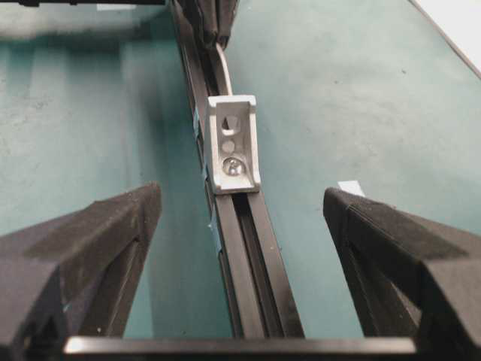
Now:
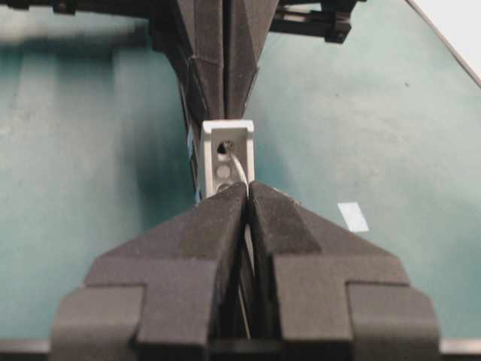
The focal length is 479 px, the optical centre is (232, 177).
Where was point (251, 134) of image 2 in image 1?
[253, 109]
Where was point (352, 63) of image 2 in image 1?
[350, 52]
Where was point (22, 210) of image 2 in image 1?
[38, 192]
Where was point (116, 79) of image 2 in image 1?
[123, 70]
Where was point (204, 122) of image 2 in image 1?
[209, 98]
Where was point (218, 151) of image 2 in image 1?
[223, 126]
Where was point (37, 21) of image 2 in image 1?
[47, 18]
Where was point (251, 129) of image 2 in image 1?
[253, 104]
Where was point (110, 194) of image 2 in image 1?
[121, 176]
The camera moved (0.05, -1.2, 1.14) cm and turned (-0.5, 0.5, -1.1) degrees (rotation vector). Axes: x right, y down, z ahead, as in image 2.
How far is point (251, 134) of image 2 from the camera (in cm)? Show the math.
Same point in image 1: (253, 109)
Lens distortion: small
Corrected for the turn = (253, 109) rotated by (0.5, -0.5, 1.1) degrees = (250, 105)
Shift in y = 105 - 134 = -29 px
Pixels from centre = 105 - 177 = -72 px
Depth = (focal length * move down - pixels from centre * move ahead) / shift = (479 * (-1.2) - (-72) * 1.14) / (-29) = (-574.8 - (-82.08)) / (-29) = -492.72 / (-29) = 17.0 cm
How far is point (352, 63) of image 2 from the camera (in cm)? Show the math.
Same point in image 1: (350, 52)
Lens distortion: small
Corrected for the turn = (350, 52) rotated by (0.5, -0.5, 1.1) degrees = (348, 50)
Shift in y = 50 - 63 = -13 px
Pixels from centre = 50 - 177 = -127 px
Depth = (focal length * move down - pixels from centre * move ahead) / shift = (479 * (-1.2) - (-127) * 1.14) / (-13) = (-574.8 - (-144.78)) / (-13) = -430.02 / (-13) = 33.1 cm
